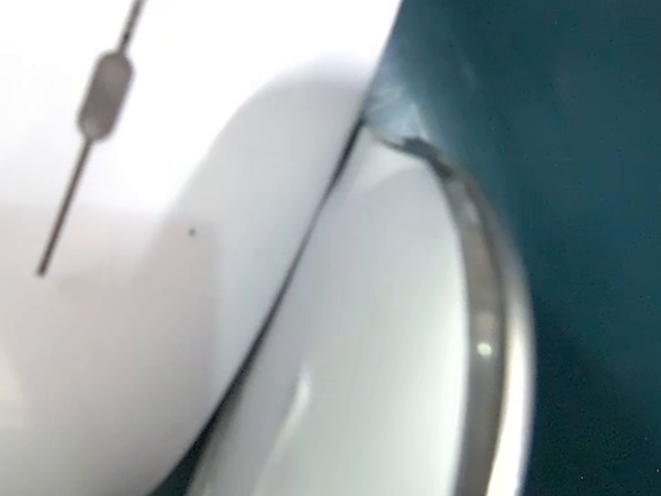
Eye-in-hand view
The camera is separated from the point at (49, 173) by 70mm.
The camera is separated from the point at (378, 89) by 91mm.
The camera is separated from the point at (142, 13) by 67mm.
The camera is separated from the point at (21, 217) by 71mm.
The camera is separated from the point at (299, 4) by 73mm.
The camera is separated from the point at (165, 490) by 102mm.
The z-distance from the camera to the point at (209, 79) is 72mm.
